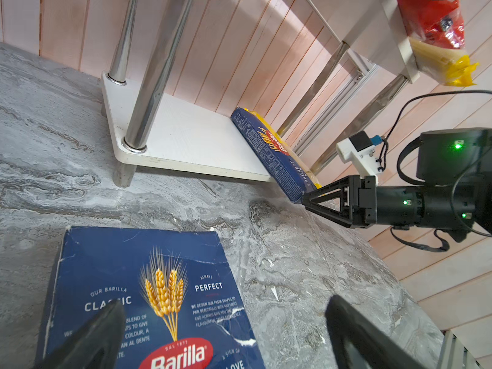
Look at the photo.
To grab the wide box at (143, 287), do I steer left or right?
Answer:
left
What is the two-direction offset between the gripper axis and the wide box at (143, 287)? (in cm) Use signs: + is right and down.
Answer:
-5.9, 4.2
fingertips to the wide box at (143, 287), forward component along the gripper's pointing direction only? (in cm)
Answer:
4.7
